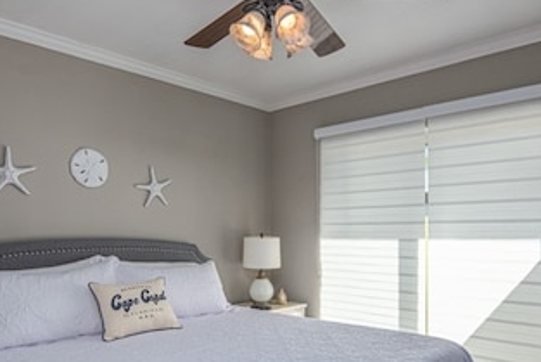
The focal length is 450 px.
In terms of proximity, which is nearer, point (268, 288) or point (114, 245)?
point (114, 245)

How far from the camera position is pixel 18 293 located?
2187mm

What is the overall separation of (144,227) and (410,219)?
6.75 ft

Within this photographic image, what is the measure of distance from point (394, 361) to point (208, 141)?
2.61 metres

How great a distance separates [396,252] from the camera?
11.7 feet

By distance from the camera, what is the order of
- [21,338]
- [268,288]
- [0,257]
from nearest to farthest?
[21,338] < [0,257] < [268,288]

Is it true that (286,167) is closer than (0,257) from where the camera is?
No

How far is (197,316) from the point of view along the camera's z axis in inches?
113

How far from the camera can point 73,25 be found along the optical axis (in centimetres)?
286

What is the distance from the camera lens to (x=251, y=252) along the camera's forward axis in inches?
151

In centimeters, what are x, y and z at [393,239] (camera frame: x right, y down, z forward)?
(97, 49, 359)

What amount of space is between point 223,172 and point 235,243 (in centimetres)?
65

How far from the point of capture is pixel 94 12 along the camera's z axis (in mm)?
2705

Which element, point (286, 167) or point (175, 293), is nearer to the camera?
point (175, 293)

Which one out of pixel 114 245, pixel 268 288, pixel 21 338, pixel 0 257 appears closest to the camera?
pixel 21 338

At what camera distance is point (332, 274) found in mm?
3942

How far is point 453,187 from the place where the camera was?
10.8 ft

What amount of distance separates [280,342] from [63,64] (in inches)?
91.3

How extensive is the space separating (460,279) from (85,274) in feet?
8.31

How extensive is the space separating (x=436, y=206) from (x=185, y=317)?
6.51ft

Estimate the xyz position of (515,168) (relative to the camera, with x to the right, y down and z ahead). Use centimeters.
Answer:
(161, -5, 304)

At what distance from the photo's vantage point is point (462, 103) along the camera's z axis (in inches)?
128

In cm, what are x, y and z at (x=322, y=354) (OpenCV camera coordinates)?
(23, 79, 197)
